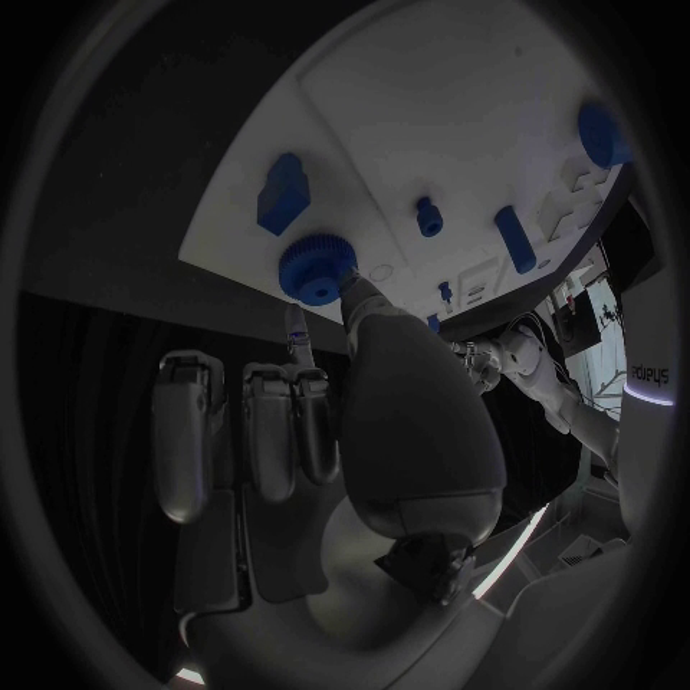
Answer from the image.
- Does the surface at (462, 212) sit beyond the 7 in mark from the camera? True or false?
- false
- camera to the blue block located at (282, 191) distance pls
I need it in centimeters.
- 6.2 cm
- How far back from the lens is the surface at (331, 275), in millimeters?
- 126 mm
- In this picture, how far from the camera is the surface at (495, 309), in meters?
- 0.377 m
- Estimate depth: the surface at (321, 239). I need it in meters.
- 0.115 m
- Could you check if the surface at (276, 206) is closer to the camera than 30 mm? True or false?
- false
